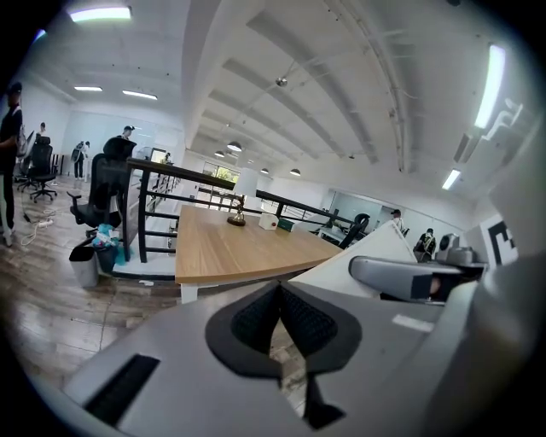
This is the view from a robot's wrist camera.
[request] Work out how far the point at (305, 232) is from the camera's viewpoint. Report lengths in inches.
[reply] 50.4
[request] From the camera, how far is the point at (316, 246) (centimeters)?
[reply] 94.5
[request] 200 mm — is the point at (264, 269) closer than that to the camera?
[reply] no
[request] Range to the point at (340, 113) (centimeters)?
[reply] 270.2
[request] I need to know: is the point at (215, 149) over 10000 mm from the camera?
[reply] no
